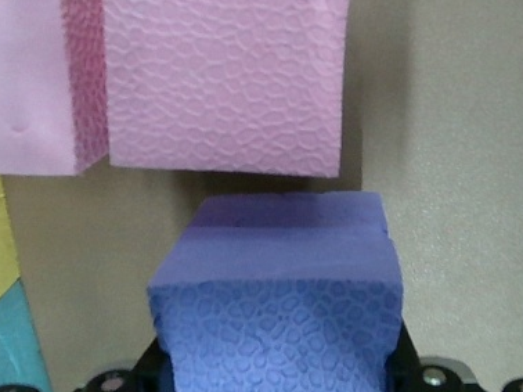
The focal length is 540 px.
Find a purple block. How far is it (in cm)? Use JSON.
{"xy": [274, 297], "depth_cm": 12.3}
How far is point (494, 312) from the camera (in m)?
0.212
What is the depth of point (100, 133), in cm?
15.0
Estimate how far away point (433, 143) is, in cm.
19.8
